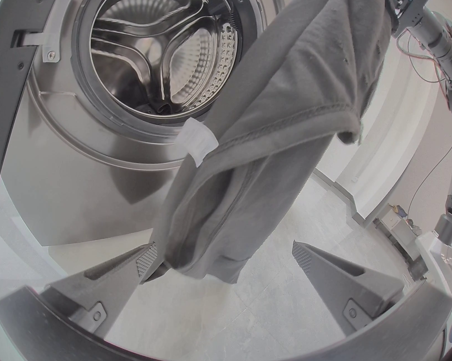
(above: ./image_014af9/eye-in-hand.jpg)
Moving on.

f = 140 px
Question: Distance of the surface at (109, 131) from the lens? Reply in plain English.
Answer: About 6.8 in.

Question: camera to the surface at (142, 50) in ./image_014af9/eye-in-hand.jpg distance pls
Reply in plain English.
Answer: That's 11.0 in.

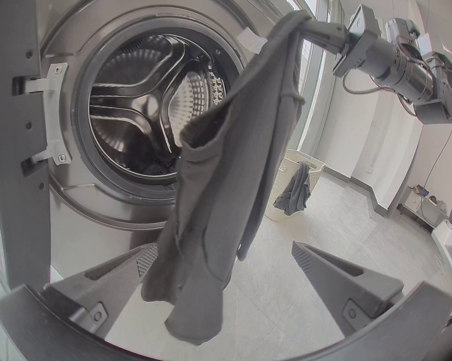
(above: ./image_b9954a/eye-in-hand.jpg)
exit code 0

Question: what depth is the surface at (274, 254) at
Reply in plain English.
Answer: The depth is 22.5 in.

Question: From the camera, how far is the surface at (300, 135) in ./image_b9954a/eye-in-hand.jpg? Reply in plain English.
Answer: The camera is 72.7 in from the surface at (300, 135) in ./image_b9954a/eye-in-hand.jpg.

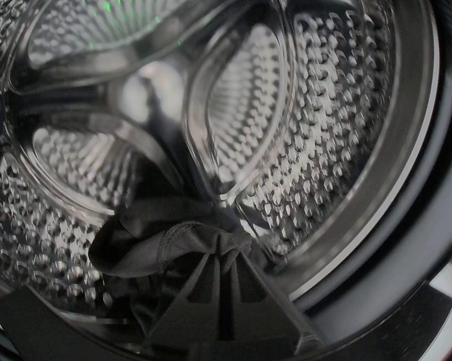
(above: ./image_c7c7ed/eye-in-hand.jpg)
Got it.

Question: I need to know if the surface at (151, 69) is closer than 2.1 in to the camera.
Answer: no

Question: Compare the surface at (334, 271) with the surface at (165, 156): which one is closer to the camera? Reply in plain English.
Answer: The surface at (334, 271), it seems.

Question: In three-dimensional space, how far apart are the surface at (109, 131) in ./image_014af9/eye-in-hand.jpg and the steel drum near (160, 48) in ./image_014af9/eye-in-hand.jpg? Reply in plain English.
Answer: 13.6 in

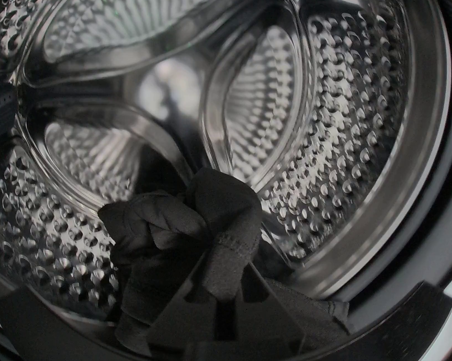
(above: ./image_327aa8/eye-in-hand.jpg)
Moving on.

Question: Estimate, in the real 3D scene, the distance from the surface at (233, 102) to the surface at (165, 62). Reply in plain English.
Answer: About 4.1 in, straight-line.

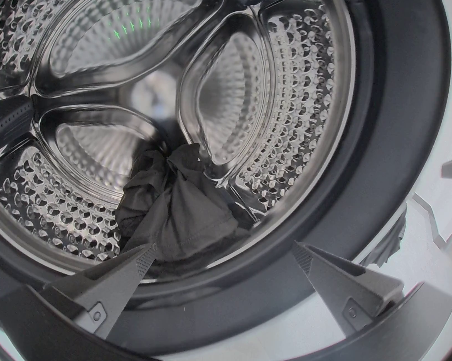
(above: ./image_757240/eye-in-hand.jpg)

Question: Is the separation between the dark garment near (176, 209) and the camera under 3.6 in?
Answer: no

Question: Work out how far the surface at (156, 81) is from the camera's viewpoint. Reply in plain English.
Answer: The depth is 7.2 in.

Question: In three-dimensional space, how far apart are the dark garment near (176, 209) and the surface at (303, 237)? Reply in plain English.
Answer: Around 5.3 in, point to point.

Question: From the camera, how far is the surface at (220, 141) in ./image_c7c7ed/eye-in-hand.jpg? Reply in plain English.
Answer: Somewhere near 9.4 in.

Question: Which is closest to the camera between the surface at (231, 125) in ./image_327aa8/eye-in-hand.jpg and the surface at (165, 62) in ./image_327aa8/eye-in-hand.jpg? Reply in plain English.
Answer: The surface at (165, 62) in ./image_327aa8/eye-in-hand.jpg is in front.

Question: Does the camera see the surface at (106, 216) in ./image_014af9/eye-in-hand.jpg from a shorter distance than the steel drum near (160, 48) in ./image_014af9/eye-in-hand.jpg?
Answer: yes

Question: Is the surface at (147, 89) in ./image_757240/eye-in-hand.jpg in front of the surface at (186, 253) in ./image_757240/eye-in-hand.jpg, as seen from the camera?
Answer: no

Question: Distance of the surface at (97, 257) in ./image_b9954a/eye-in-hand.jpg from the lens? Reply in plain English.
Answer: Roughly 8.4 in from the viewpoint.

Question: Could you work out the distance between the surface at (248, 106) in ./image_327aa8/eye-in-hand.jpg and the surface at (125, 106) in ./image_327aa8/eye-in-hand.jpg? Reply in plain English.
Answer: They're about 6.8 in apart.

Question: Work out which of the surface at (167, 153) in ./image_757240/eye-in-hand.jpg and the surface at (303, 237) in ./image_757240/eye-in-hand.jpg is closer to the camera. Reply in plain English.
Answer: Going with the surface at (303, 237) in ./image_757240/eye-in-hand.jpg.

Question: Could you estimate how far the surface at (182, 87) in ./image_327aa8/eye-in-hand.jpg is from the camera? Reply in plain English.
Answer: It's 5.8 in away.

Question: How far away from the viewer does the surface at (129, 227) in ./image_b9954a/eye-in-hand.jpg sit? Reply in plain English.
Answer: Estimated at 9.5 in.

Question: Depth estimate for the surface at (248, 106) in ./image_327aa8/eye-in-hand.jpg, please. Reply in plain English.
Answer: About 8.2 in from the camera.

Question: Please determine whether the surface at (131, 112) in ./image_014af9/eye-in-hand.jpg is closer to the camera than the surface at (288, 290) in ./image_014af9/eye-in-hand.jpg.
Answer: yes

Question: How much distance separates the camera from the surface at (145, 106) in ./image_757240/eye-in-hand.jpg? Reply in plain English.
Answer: It's roughly 7.8 in from the lens.

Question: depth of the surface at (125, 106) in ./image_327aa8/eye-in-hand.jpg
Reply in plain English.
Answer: Around 5.4 in.

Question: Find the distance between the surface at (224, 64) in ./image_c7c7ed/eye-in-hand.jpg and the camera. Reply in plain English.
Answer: Roughly 6.4 in.

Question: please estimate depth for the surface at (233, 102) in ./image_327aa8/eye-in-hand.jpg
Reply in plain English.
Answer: Looks like 7.6 in.

